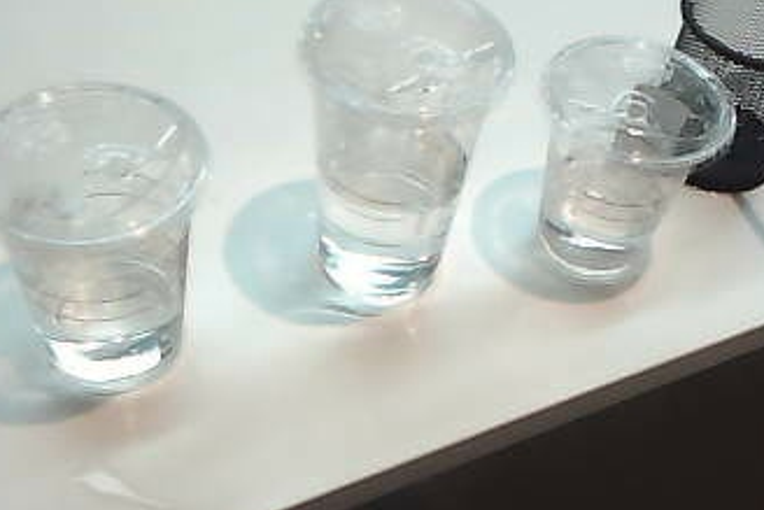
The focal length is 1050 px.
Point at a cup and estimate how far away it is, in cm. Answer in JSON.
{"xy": [85, 175], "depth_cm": 42.8}
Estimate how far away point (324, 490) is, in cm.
48.0
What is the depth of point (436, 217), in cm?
51.3
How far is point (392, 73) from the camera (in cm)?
45.9
